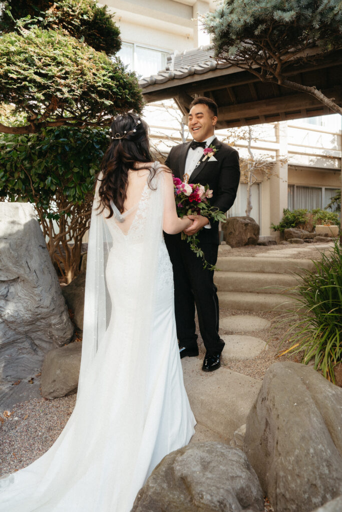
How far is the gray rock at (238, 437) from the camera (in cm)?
228.5
